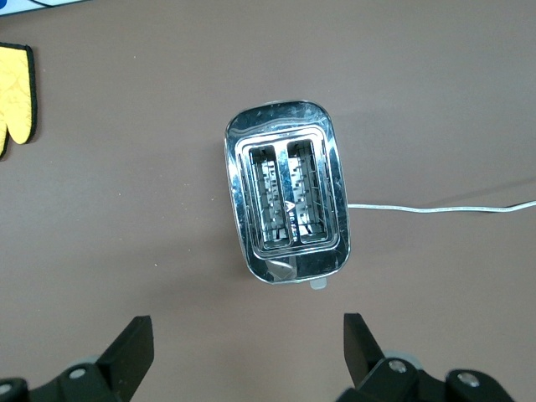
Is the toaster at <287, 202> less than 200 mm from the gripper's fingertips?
no
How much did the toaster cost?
I can't tell the toaster's price from the photo.
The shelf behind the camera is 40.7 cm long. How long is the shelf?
The shelf is 40.7 cm long.
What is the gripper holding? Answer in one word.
Nothing
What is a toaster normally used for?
It is used for browning slices of bread with heat.
